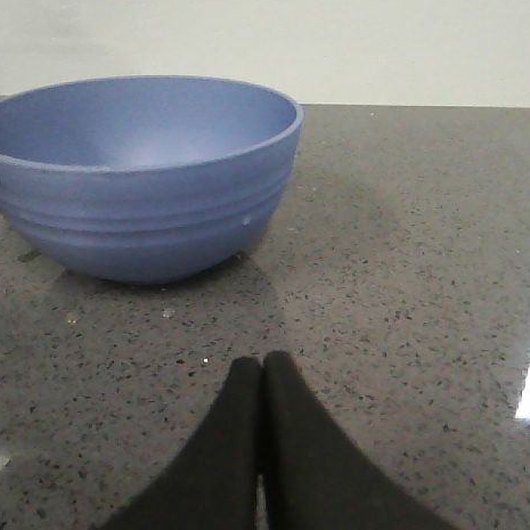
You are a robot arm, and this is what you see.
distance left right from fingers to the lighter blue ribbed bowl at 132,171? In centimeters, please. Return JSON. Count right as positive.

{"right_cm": -4.5}

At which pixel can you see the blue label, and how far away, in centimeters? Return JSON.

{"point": null, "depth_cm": null}

